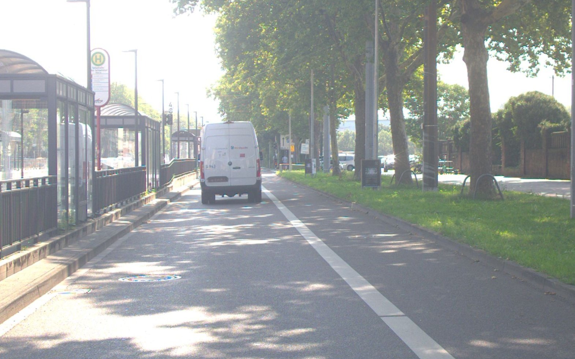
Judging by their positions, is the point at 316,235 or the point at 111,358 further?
the point at 316,235

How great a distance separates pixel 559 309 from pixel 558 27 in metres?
41.4

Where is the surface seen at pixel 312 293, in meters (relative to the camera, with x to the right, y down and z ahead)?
(0.27, 1.25, 13.87)

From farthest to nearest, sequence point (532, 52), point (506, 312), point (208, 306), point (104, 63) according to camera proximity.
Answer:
point (532, 52), point (104, 63), point (208, 306), point (506, 312)

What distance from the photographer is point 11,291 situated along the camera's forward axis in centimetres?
1348

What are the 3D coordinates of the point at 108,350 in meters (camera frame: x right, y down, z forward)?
(-1.44, 1.37, 10.05)

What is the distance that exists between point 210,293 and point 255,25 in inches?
1361

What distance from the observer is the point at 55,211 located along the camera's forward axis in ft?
61.3

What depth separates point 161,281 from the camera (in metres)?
15.6

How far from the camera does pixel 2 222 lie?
14.8 metres

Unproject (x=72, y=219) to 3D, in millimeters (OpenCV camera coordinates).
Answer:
(-3541, 659, 20604)

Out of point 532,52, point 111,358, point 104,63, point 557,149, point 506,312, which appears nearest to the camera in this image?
point 111,358

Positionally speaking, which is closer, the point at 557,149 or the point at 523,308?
the point at 523,308

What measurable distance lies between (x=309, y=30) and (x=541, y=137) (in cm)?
1794

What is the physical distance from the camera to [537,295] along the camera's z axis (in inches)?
518

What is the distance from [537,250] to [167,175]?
29517mm

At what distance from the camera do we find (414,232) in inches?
914

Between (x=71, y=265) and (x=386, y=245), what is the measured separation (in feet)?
19.3

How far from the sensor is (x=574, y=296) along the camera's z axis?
12.7 meters

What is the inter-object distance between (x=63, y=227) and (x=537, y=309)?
32.0 feet

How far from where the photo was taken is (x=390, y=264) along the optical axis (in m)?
17.1

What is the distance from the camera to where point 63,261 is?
17.3 metres

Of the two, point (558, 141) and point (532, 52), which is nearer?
point (532, 52)
